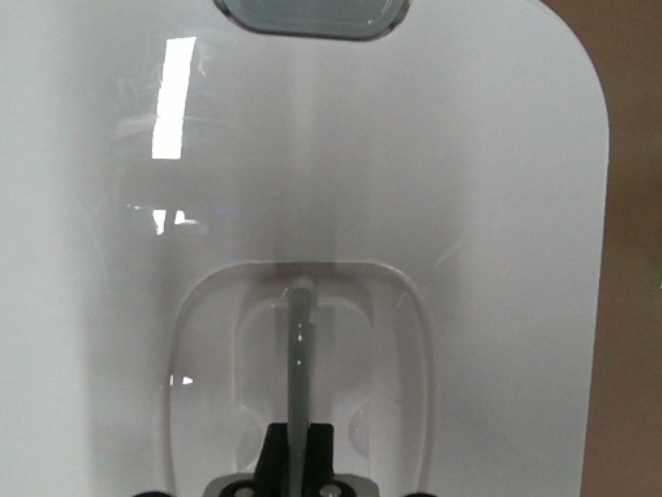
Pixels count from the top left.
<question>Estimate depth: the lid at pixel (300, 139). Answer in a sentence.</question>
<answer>That's 18.2 cm.</answer>
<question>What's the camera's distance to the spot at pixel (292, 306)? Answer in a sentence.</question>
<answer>The camera is 17.8 cm from the spot at pixel (292, 306).</answer>
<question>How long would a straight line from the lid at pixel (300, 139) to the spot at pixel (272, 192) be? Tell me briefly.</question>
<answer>Around 2.1 cm.</answer>
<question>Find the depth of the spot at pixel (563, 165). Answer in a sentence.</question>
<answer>It's 18.5 cm away.</answer>
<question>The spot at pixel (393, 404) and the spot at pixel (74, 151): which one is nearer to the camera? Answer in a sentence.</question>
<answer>The spot at pixel (74, 151) is the nearer one.</answer>
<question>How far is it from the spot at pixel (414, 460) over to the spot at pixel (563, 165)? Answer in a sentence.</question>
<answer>That's roughly 12.7 cm.</answer>
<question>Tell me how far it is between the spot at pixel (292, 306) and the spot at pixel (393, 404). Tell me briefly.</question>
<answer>Around 6.0 cm, point to point.</answer>
